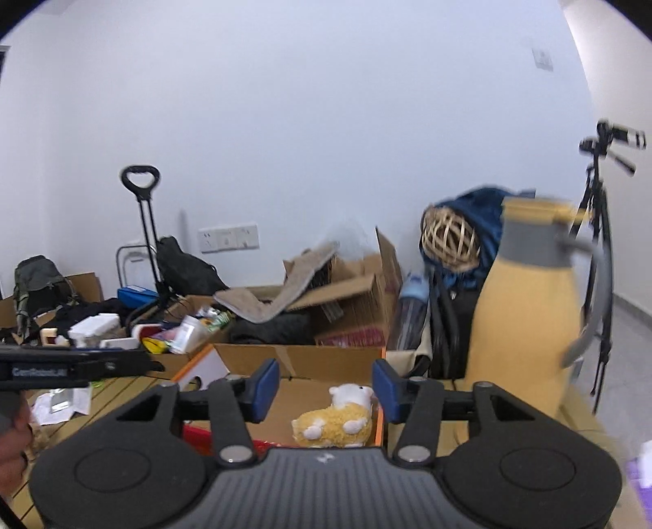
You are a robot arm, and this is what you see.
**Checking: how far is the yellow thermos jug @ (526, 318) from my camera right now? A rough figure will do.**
10 inches

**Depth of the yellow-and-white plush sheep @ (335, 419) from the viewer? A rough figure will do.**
14 inches

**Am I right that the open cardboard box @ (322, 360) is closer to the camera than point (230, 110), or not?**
yep

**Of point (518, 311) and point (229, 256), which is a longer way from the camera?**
point (229, 256)

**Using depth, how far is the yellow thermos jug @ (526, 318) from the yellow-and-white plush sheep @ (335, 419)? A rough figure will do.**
10 inches

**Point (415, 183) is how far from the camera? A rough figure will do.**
37 inches

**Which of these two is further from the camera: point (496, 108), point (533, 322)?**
point (496, 108)

